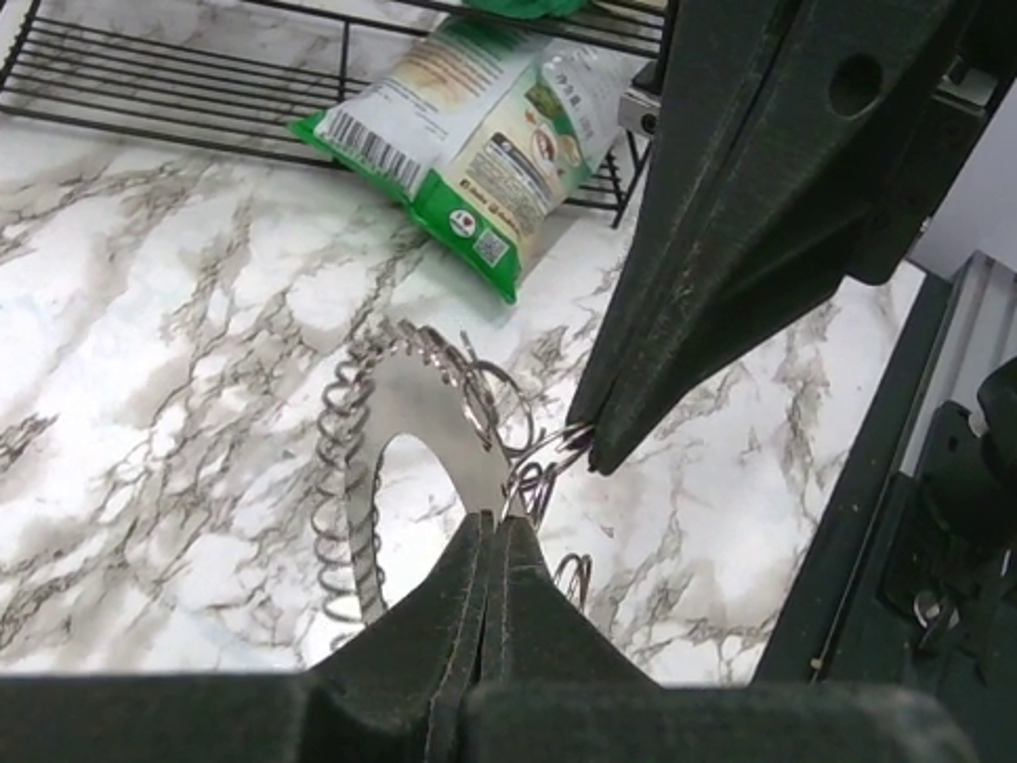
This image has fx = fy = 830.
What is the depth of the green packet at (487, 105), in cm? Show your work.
Actual span ≈ 14.1 cm
Opposite edges: (407, 208), (543, 35)
Apparent span = √((543 − 407)² + (208 − 35)²) = 220 px
Distance = focal length × actual span / apparent span = 830 × 14.1 / 220 = 53.2 cm
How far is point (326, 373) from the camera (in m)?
0.482
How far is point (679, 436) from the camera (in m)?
0.529
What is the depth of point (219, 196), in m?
0.538
